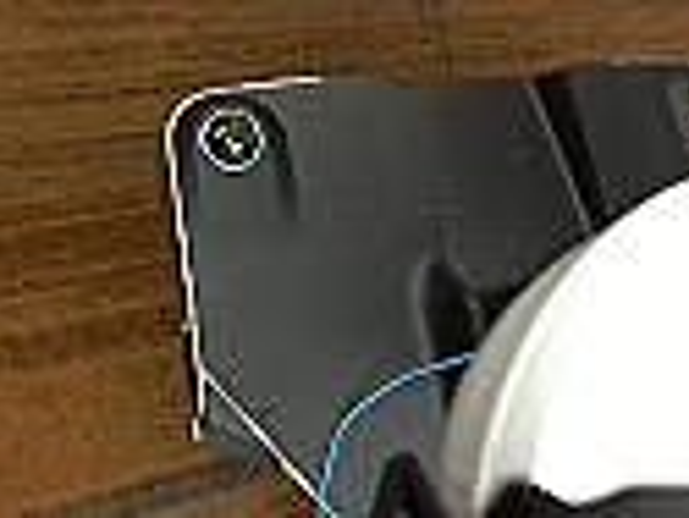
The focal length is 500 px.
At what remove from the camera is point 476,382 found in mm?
144

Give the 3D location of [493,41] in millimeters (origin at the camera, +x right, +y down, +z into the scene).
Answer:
(208, -304, 693)

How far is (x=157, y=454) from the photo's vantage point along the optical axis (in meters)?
0.66

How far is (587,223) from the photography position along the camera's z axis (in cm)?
53.1

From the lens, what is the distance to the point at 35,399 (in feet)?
2.10

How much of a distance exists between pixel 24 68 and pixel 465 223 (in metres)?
0.61

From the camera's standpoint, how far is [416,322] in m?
0.43

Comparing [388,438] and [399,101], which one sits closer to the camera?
[388,438]

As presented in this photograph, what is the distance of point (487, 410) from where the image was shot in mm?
139

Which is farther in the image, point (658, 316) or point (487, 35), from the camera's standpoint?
point (487, 35)

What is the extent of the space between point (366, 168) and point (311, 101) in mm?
82

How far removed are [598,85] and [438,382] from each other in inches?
14.90

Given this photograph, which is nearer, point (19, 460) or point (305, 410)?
point (305, 410)

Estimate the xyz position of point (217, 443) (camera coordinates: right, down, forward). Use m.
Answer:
(-0.103, 0.150, 0.408)

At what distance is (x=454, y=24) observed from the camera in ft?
2.40

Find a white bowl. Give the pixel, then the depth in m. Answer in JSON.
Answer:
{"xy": [669, 344], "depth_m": 0.136}

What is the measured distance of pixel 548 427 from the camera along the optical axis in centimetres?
13.9

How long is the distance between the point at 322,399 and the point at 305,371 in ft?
0.09
